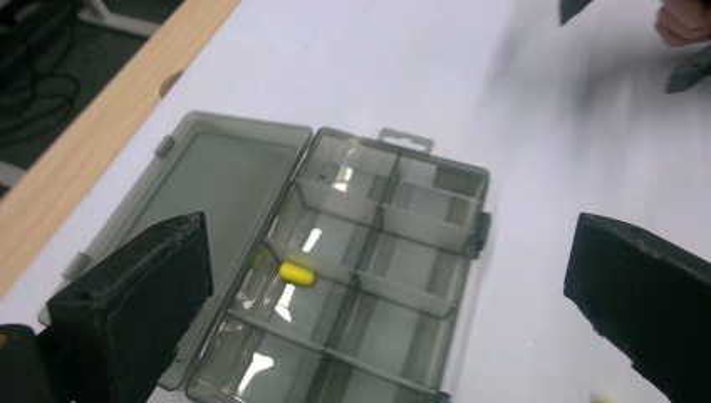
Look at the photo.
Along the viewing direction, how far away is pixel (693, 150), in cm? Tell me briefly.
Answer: In this image, the depth of pixel (693, 150) is roughly 30.1cm.
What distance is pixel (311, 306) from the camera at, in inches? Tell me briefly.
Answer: The distance from the camera to pixel (311, 306) is 10.1in.
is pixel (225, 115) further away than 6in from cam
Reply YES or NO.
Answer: YES
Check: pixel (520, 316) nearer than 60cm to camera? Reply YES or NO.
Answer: YES
